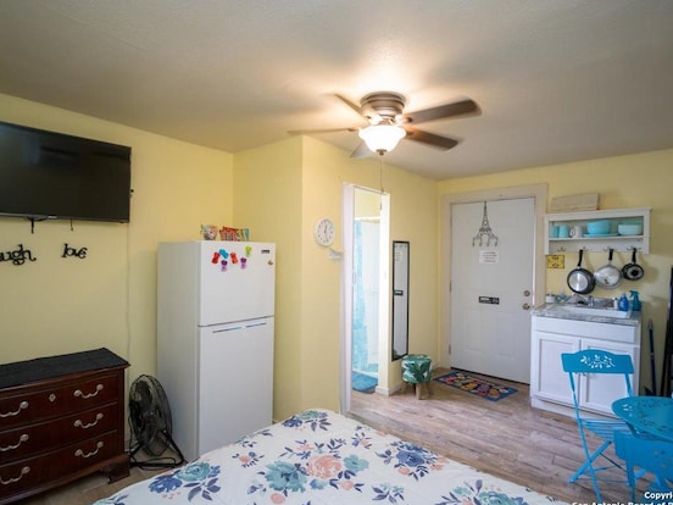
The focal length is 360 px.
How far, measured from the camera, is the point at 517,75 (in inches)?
76.7

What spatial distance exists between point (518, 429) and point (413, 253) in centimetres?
201

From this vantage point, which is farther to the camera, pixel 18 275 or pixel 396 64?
pixel 18 275

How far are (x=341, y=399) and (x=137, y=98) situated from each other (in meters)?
2.89

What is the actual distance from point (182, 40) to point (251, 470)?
1867 mm

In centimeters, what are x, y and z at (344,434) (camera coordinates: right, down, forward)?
(4, 87, 174)

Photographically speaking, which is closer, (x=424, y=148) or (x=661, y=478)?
(x=661, y=478)

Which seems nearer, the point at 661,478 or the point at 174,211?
the point at 661,478

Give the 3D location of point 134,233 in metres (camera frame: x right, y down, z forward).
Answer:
(-1.61, -0.15, 2.81)

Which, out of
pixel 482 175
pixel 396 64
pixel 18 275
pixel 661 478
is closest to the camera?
pixel 661 478

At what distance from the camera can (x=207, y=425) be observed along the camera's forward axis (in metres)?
2.50

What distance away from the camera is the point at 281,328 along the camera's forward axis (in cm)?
306

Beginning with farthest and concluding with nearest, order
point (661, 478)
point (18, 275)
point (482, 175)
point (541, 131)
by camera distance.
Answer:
point (482, 175)
point (541, 131)
point (18, 275)
point (661, 478)

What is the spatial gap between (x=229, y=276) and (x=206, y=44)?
1494 mm

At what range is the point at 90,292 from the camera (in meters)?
2.58

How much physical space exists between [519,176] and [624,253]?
4.12 feet

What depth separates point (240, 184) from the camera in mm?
3400

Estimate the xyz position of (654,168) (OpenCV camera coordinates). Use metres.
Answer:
(2.90, -0.77, 3.43)

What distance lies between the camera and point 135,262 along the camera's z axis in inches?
111

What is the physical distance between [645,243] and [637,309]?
1.98 ft

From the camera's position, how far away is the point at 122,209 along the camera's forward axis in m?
2.62

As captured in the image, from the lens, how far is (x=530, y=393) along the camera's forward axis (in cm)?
362

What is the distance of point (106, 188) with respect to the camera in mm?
2536
